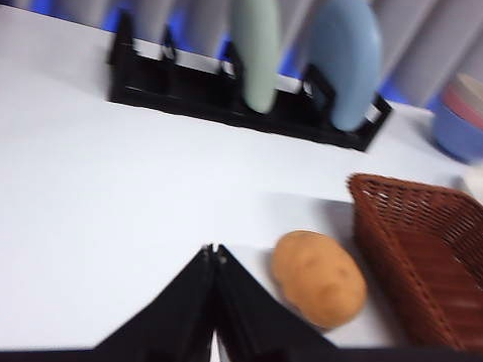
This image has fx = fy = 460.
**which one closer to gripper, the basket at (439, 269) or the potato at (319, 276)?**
the potato

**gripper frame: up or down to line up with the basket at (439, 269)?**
down

